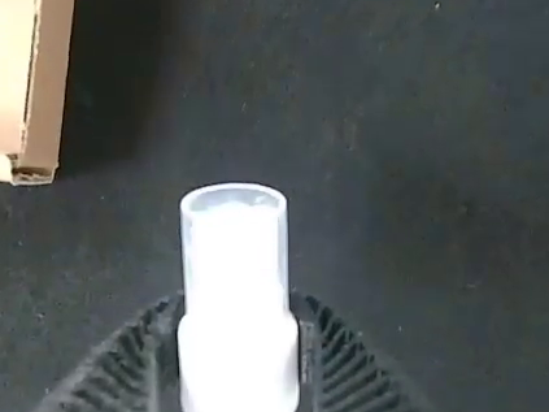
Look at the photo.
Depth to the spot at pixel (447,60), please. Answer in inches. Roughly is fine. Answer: 9 inches
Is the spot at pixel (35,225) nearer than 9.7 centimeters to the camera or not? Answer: no
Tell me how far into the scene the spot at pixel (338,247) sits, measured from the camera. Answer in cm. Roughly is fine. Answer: 23 centimeters
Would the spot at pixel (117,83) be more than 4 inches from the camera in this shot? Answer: yes
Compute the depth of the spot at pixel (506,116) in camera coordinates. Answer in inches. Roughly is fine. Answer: 9 inches
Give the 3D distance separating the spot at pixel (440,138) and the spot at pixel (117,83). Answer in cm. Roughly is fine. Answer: 13 centimeters
